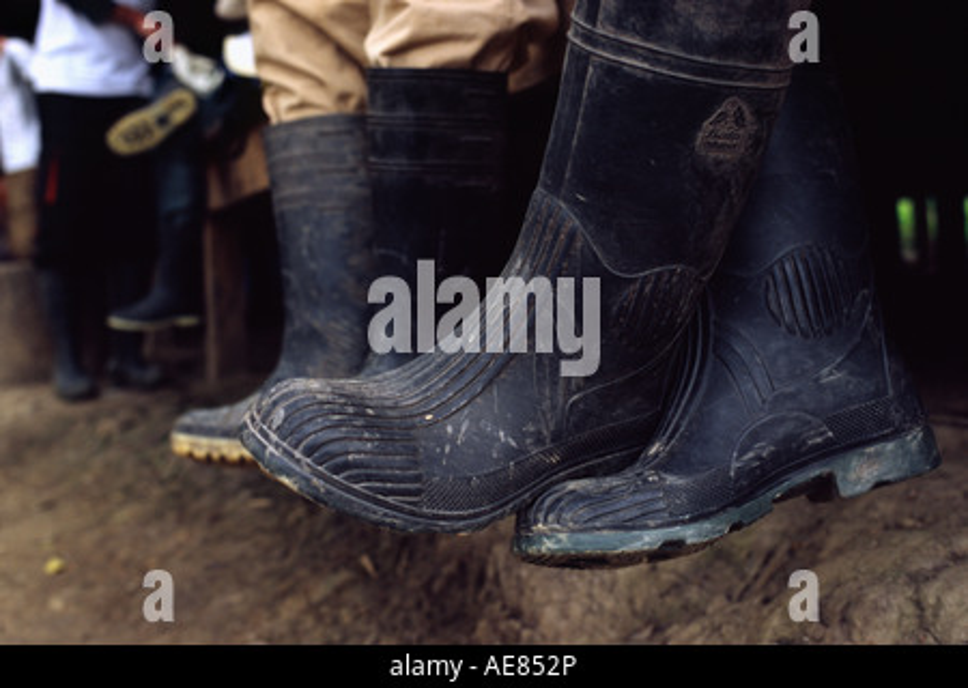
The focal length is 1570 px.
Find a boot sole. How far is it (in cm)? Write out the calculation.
Location: (741, 517)
Endpoints: (525, 560), (934, 452)
Size in the image = √((934 - 525)² + (560 - 452)²) = 423 px
Physical size ≈ 28.1 cm
Distance = focal length · physical size / size in the image = 1570 · 28.1 / 423 = 104.3 cm
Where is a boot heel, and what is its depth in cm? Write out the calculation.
Location: (887, 463)
Endpoints: (835, 480), (936, 446)
Size in the image = √((936 - 835)² + (480 - 446)²) = 107 px
Physical size ≈ 7.2 cm
Distance = focal length · physical size / size in the image = 1570 · 7.2 / 107 = 105.6 cm
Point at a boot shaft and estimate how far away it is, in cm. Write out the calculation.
Location: (321, 241)
Endpoints: (319, 117), (325, 375)
Size in the image = √((325 - 319)² + (375 - 117)²) = 258 px
Physical size ≈ 21.4 cm
Distance = focal length · physical size / size in the image = 1570 · 21.4 / 258 = 130.2 cm
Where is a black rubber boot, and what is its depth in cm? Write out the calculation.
Location: (760, 373)
Endpoints: (657, 557), (842, 115)
Size in the image = √((842 - 657)² + (557 - 115)²) = 479 px
Physical size ≈ 32.5 cm
Distance = focal length · physical size / size in the image = 1570 · 32.5 / 479 = 106.5 cm
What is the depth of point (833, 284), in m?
1.073
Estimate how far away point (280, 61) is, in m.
1.280
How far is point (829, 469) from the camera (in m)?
1.056
